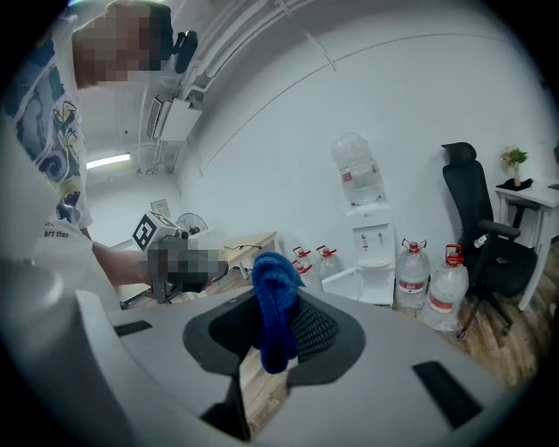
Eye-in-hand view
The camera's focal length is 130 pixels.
<question>Looking at this photo, is point (260, 170) or the blue cloth located at (275, 306) farther from where the picture was taken?</question>
<answer>point (260, 170)</answer>
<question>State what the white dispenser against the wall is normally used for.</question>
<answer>Dispensing drinking water</answer>
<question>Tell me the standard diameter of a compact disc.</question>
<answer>12 cm</answer>
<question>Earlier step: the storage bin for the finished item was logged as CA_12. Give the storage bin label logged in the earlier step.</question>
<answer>CA_12</answer>
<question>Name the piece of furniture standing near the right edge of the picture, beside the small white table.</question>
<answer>It is a black office chair.</answer>
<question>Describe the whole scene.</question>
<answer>A gripper holds a bunched blue cloth in a white-walled room with a wood-look floor. A person stands on the left with their face blurred out, and a water dispenser with large bottles around it is by the wall. A black office chair and a small white table with a plant are on the right.</answer>
